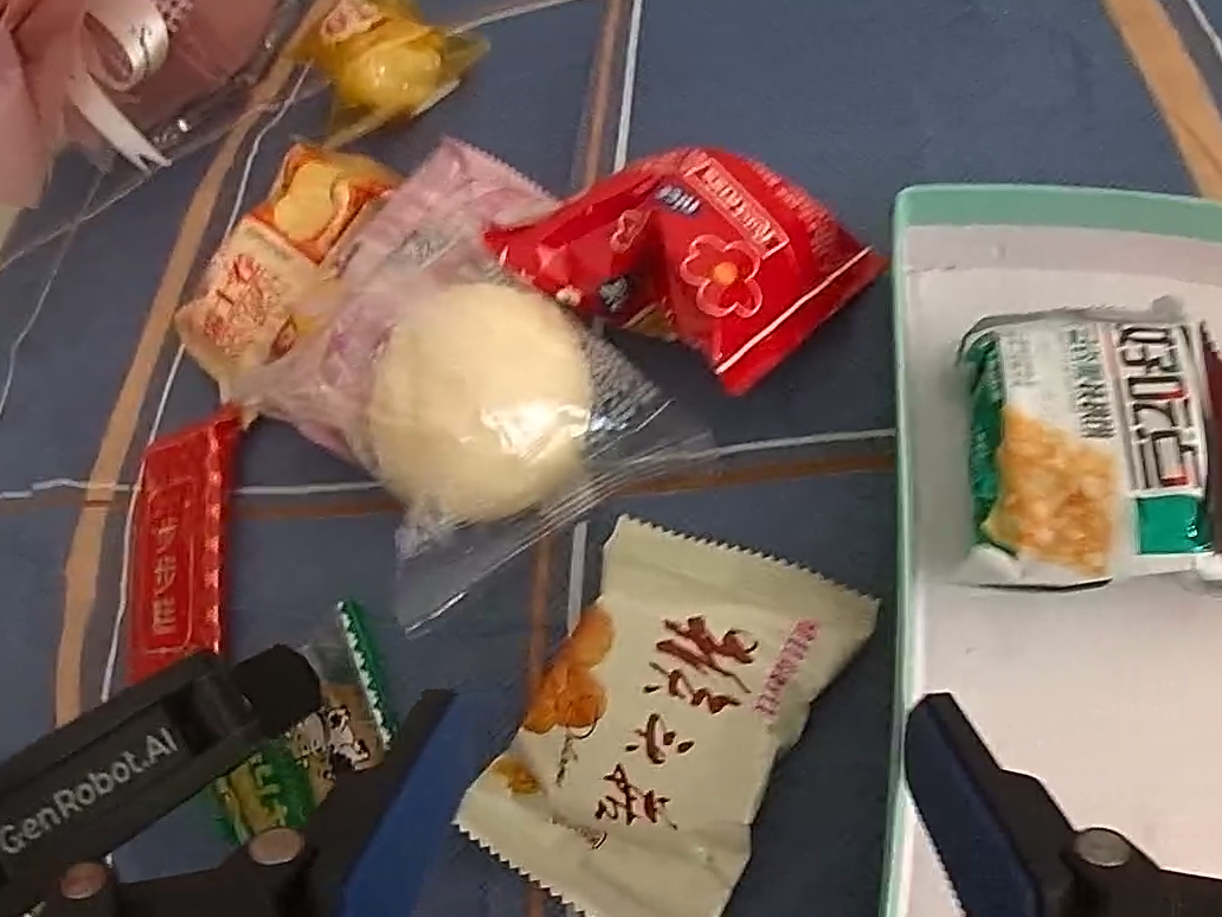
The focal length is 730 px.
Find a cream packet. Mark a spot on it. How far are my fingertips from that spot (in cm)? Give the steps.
Where the fingertips would meet: pixel (686, 703), depth ≈ 12.9 cm
Cream packet: pixel (624, 795), depth ≈ 14.2 cm
Ahead = object depth - fingertip depth = 14.2 - 12.9 = 1.3 cm
Right of the fingertips ≈ -1.3 cm
Down from the fingertips ≈ 2.4 cm
Total distance = sqrt(ahead^2 + right^2 + down^2) = sqrt(1.3^2 + (-1.3)^2 + 2.4^2) = 3.0 cm
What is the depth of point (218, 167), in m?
0.303
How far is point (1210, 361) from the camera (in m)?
0.129
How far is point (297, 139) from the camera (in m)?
0.286
